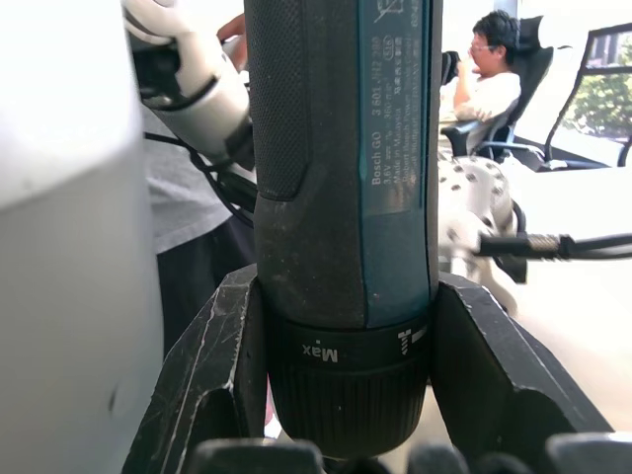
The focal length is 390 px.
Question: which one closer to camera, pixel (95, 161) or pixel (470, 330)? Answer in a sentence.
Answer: Of pixel (95, 161) and pixel (470, 330), the one in front from the camera's view is pixel (470, 330).

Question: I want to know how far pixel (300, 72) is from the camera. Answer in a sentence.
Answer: Pixel (300, 72) has a depth from the camera of 0.063 m.

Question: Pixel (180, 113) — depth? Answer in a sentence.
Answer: Pixel (180, 113) lies at roughly 0.252 m from the camera.

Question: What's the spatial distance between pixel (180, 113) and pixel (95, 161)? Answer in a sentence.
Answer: The estimated distance from pixel (95, 161) to pixel (180, 113) is 0.128 m.

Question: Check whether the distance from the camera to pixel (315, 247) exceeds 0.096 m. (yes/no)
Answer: No

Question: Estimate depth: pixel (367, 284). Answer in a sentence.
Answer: Pixel (367, 284) lies at roughly 0.071 m from the camera.

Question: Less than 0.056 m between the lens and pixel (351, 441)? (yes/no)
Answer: No

